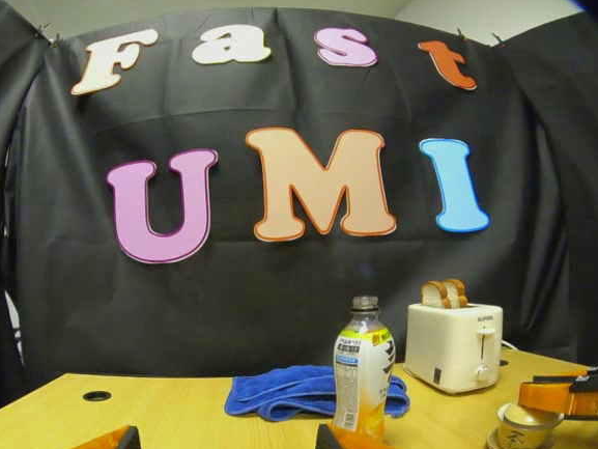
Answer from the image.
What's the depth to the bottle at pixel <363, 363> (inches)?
Looks like 10.7 inches.

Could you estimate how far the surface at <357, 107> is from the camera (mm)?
840 millimetres or so.

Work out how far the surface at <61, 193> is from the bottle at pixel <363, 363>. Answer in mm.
About 777 millimetres, straight-line.

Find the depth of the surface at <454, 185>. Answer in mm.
829 millimetres or so.

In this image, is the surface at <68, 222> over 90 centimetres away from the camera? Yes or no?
no

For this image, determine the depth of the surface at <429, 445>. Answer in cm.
The surface at <429, 445> sits about 27.8 centimetres away.

